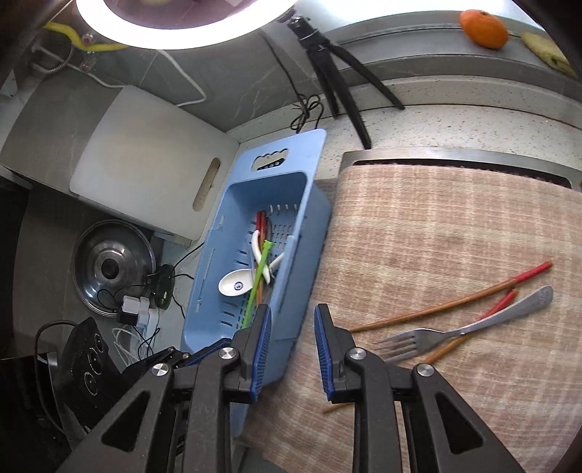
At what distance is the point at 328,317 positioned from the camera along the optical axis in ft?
0.349

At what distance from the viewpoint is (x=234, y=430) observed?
0.190 m

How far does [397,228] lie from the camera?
201mm

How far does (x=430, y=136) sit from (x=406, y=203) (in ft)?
0.441

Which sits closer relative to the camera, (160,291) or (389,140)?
(389,140)

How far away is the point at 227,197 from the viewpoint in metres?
0.339

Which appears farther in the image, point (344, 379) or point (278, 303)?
point (278, 303)

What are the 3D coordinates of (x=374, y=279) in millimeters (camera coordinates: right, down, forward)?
(78, 25, 205)

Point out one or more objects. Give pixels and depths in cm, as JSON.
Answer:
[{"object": "blue slotted basket", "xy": [218, 254], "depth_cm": 33.7}, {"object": "metal fork", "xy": [461, 332], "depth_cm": 13.8}, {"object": "pot lid", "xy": [113, 266], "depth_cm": 50.3}, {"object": "white cutting board", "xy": [146, 156], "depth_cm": 37.7}]

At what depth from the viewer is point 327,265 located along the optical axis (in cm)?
24.0

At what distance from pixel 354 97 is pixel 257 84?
177 millimetres

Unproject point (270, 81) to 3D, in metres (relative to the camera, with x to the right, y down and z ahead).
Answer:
(-0.038, -0.302, 0.310)

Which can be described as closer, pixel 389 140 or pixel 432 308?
pixel 432 308

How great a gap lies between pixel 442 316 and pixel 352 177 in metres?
0.179

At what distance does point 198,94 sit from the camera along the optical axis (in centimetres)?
35.7

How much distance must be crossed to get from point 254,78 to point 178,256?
0.472 metres

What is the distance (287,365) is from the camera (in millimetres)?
244

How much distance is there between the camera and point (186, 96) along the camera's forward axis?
0.364 metres
